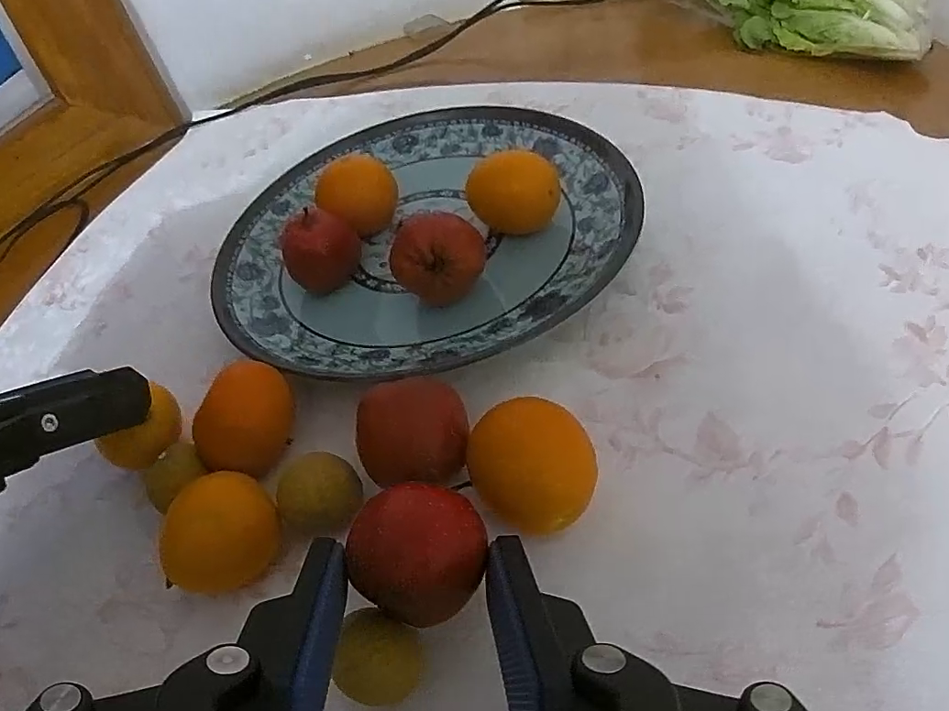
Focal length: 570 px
depth at the white flowered tablecloth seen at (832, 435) (mm)	133
the bagged lettuce range from camera (mm)	251
the red apple width (mm)	29
the red apple range from camera (mm)	110
which nearer the small greenish-yellow fruit vs the blue patterned plate	small greenish-yellow fruit
